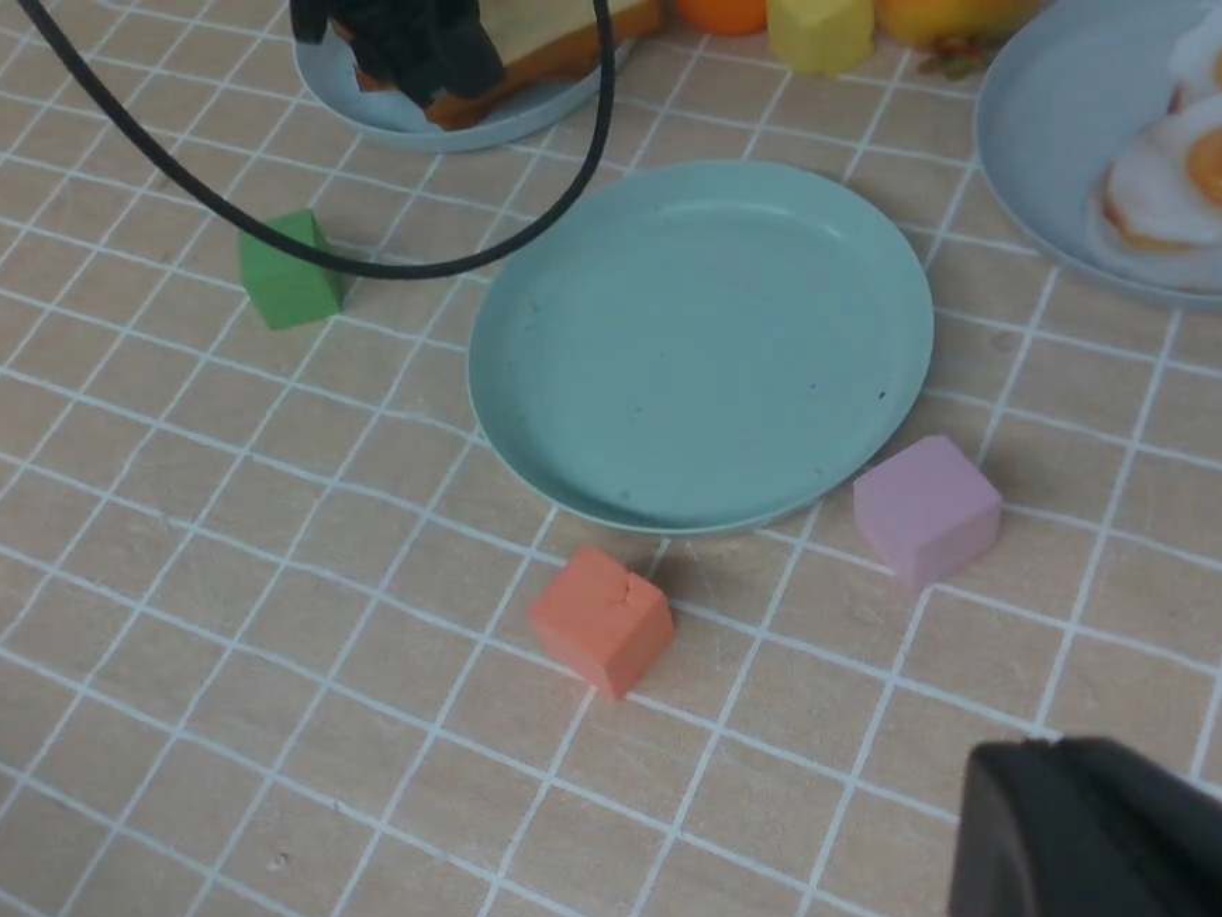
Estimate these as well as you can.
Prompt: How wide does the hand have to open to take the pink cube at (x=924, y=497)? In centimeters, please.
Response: 4.5cm

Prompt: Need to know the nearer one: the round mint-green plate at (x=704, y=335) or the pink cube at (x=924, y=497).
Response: the pink cube

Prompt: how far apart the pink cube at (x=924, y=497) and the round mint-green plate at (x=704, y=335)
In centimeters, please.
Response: 13.8cm

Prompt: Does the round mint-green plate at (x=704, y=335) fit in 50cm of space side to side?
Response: yes

